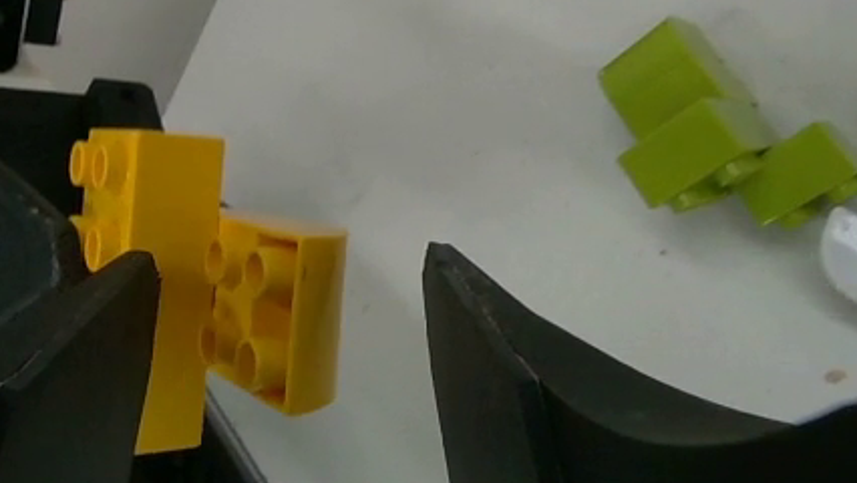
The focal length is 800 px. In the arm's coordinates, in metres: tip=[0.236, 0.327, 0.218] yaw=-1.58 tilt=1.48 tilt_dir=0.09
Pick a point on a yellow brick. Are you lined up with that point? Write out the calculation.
Yellow brick: pixel (276, 270)
Spot straight below the gripper: (290, 263)
Offset right in the picture ≈ 0.004 m
Offset up in the picture ≈ -0.004 m
Picture right, in the arm's axes = (cos(yaw), sin(yaw)) = (cos(-1.58), sin(-1.58)) = (-0.009, -1.000)
Picture up, in the arm's axes = (-sin(yaw), cos(yaw)) = (1.000, -0.009)
Move = offset right × picture right + offset up × picture up = 0.004 × (-0.009, -1.000) + (-0.004) × (1.000, -0.009) = (-0.004, -0.004) m
Goal = tip + move = (0.236, 0.327) + (-0.004, -0.004) = (0.232, 0.323) m
Length of the move = √((-0.004)² + (-0.004)²) = 0.006 m
Lined up (within 0.02 m)? 0.006 < 0.02, so yes
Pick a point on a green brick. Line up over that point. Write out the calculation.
Green brick: pixel (705, 149)
Spot straight below the gripper: (290, 263)
Offset right in the picture ≈ 0.034 m
Offset up in the picture ≈ 0.060 m
Picture right, in the arm's axes = (cos(yaw), sin(yaw)) = (cos(-1.58), sin(-1.58)) = (-0.009, -1.000)
Picture up, in the arm's axes = (-sin(yaw), cos(yaw)) = (1.000, -0.009)
Move = offset right × picture right + offset up × picture up = 0.034 × (-0.009, -1.000) + 0.060 × (1.000, -0.009) = (0.060, -0.035) m
Goal = tip + move = (0.236, 0.327) + (0.060, -0.035) = (0.296, 0.292) m
Length of the move = √(0.060² + (-0.035)²) = 0.069 m
Lined up already (within 0.02 m)? 0.069 ≥ 0.02, so no
